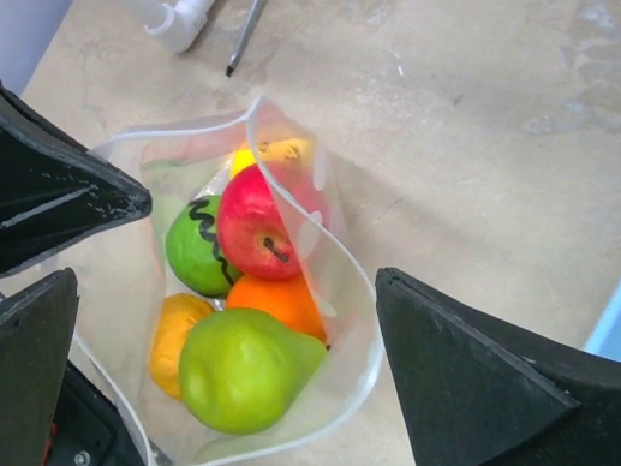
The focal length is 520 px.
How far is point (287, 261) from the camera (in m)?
0.325
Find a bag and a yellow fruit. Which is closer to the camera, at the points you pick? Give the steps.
Bag: at (112, 291), depth ≈ 50.7 cm
Yellow fruit: at (186, 309), depth ≈ 36.0 cm
Compare the depths: 36.0 < 50.7
Answer: yellow fruit
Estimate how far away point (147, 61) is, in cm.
55.9
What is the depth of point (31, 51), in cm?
65.9
